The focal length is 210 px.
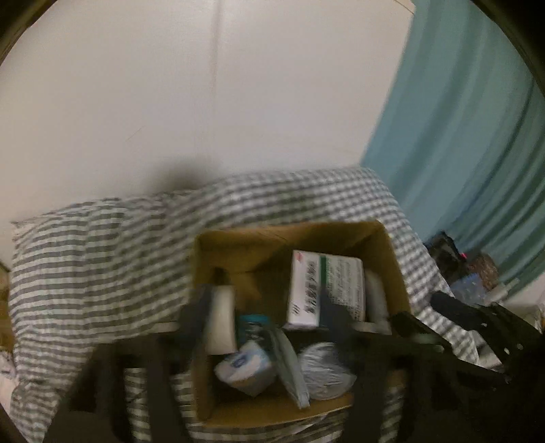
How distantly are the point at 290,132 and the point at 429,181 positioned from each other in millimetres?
652

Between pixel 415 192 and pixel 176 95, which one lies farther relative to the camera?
pixel 415 192

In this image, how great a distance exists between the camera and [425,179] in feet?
1.948

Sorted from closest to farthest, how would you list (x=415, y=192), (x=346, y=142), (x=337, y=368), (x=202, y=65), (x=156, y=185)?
(x=337, y=368) < (x=202, y=65) < (x=156, y=185) < (x=346, y=142) < (x=415, y=192)

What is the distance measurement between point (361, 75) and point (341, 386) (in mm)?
411

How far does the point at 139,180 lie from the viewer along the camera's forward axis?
0.299m

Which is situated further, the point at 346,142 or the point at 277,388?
the point at 346,142

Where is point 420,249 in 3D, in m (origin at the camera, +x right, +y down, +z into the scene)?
(0.281, 0.031, 0.299)

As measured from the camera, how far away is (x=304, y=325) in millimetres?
164

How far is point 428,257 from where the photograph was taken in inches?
11.50

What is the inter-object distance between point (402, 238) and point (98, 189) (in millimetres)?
537

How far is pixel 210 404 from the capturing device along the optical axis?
0.145 m

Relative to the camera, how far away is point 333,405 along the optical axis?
13.7 centimetres

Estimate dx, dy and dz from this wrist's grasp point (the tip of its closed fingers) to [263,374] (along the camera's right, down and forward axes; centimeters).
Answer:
(-0.1, 9.6, 3.0)

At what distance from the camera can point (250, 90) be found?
0.239 m

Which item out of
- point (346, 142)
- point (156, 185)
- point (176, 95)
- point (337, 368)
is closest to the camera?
point (337, 368)

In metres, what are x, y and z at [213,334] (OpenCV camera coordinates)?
(-0.043, 0.086, 0.158)

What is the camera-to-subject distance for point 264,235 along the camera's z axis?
19.9cm

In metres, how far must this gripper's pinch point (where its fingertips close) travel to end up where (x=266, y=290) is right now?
0.138

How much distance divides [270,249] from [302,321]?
8.6cm

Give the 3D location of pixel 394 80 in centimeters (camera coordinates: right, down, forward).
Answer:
(23.6, -27.5, 25.0)

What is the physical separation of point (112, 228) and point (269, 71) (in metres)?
0.324

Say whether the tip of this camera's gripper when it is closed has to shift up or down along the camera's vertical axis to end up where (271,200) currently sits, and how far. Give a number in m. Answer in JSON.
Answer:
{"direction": "up", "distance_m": 0.081}

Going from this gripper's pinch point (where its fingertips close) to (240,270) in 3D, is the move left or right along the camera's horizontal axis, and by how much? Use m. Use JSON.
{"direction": "left", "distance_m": 0.030}

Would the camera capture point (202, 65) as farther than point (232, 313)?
Yes

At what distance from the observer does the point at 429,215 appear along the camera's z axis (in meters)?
0.773

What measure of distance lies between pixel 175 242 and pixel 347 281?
225 millimetres
